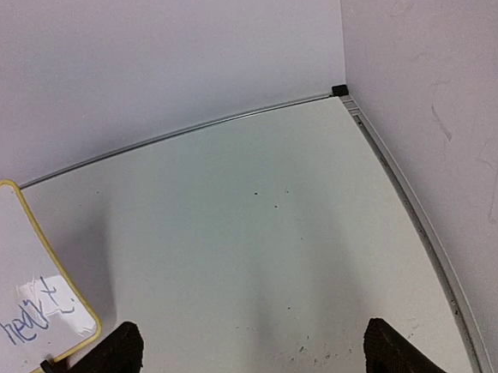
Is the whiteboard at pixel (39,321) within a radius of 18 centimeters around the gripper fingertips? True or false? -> false
